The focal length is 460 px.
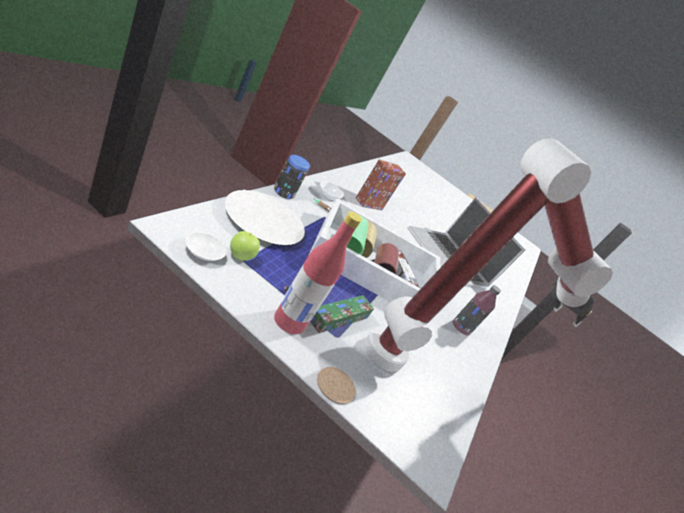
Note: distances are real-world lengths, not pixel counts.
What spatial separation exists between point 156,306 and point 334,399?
1364 mm

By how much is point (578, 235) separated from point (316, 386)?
58.6 centimetres

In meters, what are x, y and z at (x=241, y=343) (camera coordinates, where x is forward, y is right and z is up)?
(2.096, -0.455, -0.393)

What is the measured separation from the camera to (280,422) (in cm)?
187.6

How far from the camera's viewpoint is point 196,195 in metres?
2.815

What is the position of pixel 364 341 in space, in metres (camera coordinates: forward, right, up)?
(1.092, 0.053, -0.201)

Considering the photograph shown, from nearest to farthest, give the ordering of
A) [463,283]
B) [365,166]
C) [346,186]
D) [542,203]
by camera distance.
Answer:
[542,203] < [463,283] < [346,186] < [365,166]

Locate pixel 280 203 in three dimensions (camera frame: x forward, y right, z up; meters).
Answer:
(1.369, -0.181, 0.158)

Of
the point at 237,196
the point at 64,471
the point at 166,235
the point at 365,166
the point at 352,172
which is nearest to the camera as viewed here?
the point at 166,235

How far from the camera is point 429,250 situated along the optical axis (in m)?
1.656

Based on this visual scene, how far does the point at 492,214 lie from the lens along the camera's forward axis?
2.962 ft

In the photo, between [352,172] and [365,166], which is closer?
[352,172]

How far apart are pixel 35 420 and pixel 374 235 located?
47.30 inches

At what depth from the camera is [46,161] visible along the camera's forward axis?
238.9 cm

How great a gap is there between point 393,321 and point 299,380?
24.7cm

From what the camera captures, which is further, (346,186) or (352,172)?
(352,172)

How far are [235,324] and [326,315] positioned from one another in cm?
20.2

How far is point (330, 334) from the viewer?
3.480 feet

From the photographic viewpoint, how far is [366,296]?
1252 millimetres

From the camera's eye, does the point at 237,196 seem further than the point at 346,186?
No

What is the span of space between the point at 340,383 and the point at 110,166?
1.745 m

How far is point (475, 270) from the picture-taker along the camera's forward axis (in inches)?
36.84

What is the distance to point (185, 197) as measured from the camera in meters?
2.739
